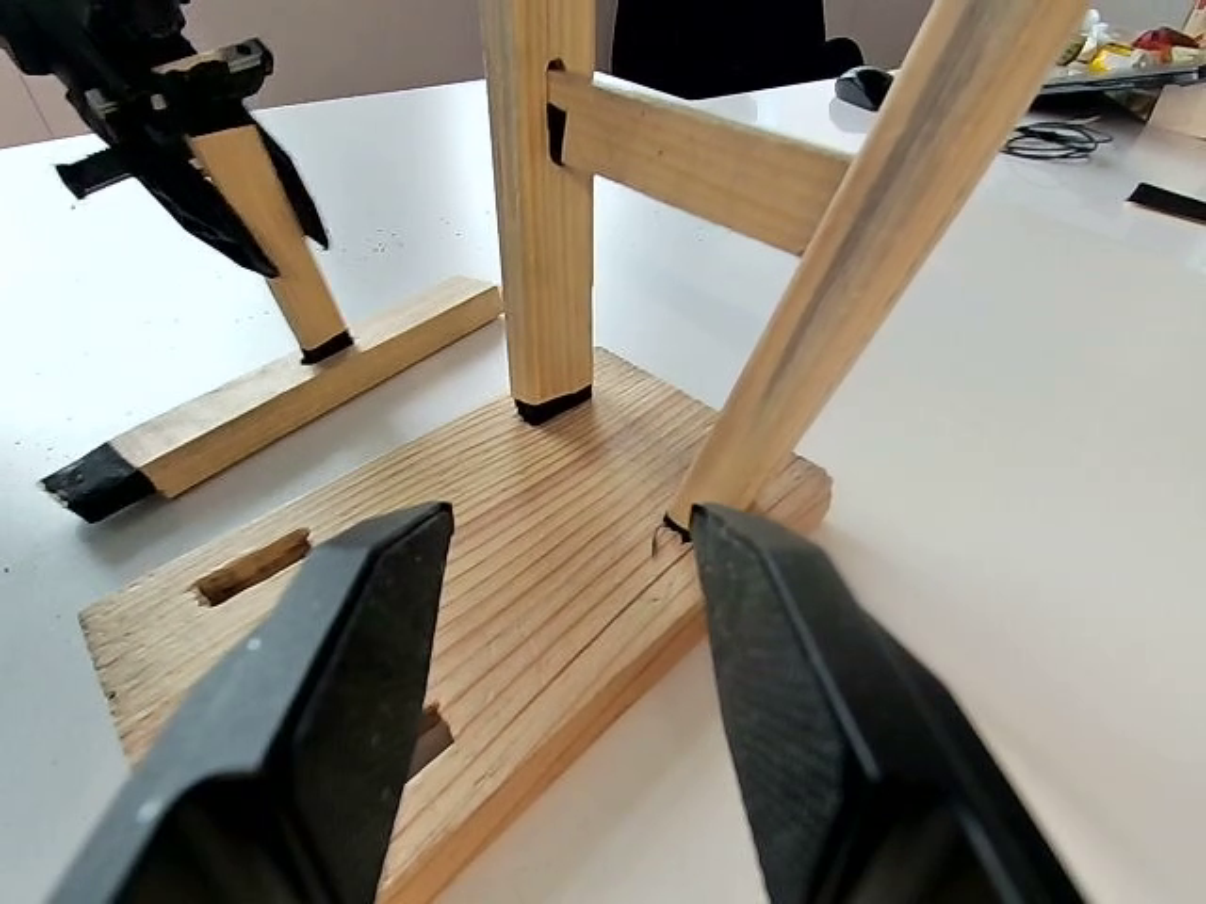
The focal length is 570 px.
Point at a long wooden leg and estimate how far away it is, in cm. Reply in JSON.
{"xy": [982, 55], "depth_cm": 9.9}
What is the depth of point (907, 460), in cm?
25.5
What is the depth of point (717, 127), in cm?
14.9
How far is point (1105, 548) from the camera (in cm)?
22.0
